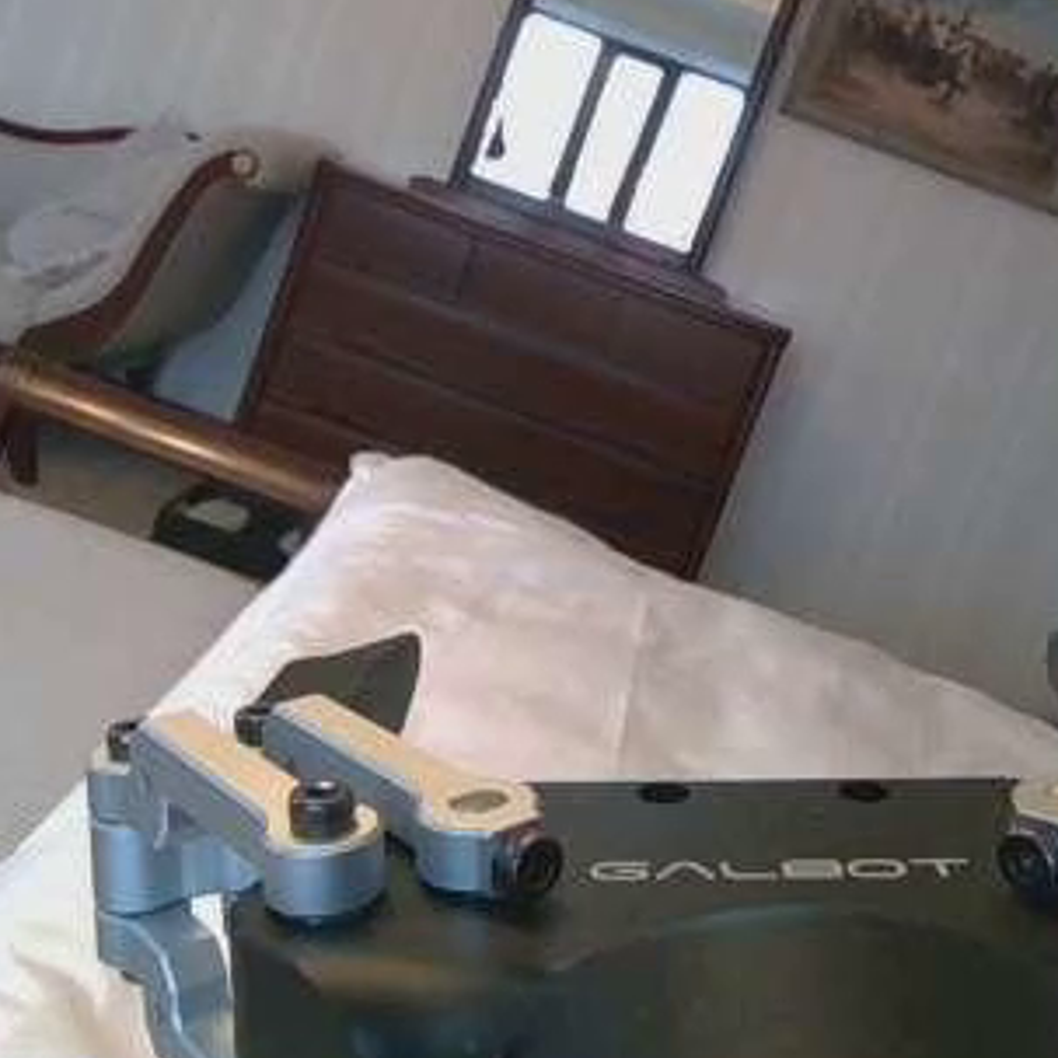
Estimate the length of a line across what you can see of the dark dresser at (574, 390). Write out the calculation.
True size ≈ 114.7 cm
Endpoints: (280, 290), (746, 449)
Size in the image = √((746 − 280)² + (449 − 290)²) = 492 px
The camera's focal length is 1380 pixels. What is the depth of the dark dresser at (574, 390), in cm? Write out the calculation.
Distance from the camera = focal length × true size ÷ size in the image = 1380 × 114.7 ÷ 492 = 321.7 cm
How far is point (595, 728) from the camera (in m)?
1.120
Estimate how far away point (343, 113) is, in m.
3.614
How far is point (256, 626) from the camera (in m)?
1.188
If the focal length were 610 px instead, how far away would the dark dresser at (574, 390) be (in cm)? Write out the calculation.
Distance from the camera = focal length × true size ÷ size in the image = 610 × 114.7 ÷ 492 = 142.2 cm
